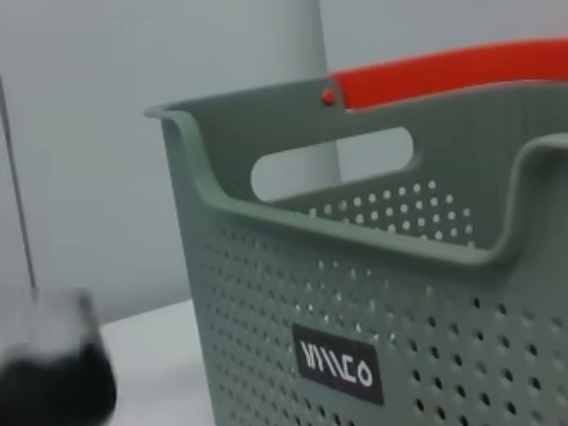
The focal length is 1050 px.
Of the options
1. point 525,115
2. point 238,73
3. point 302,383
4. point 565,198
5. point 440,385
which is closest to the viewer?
point 565,198

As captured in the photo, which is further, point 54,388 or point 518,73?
point 518,73

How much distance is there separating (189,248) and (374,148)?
41.9 centimetres

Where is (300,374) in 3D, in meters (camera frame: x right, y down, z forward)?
(0.006, 0.064, 0.421)

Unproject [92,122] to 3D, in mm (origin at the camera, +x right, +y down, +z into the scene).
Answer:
(-156, -74, 847)

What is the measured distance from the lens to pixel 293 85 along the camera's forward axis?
0.57 m

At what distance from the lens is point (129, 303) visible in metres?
0.89

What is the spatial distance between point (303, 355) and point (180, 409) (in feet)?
0.82

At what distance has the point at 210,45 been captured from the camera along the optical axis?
879mm

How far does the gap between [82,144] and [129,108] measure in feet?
0.16

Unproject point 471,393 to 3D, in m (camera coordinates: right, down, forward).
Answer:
(0.058, 0.055, 0.331)

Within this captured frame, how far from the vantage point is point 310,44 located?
91.8 cm

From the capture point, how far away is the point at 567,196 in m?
0.28

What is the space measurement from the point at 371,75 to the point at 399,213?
82 millimetres

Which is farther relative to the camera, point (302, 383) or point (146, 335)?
point (146, 335)

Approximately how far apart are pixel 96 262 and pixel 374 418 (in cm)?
52.4

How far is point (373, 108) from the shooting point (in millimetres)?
596

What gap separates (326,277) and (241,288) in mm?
77

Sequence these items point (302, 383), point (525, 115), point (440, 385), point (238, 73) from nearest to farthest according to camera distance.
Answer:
point (440, 385)
point (302, 383)
point (525, 115)
point (238, 73)

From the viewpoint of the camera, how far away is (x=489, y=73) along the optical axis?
0.62 meters

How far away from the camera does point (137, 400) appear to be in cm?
67.3

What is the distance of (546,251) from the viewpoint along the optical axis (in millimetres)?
288

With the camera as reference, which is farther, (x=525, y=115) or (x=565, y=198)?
(x=525, y=115)
